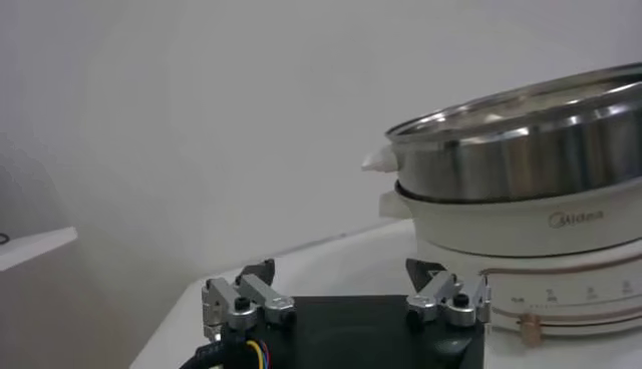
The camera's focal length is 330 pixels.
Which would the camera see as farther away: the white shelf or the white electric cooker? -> the white shelf
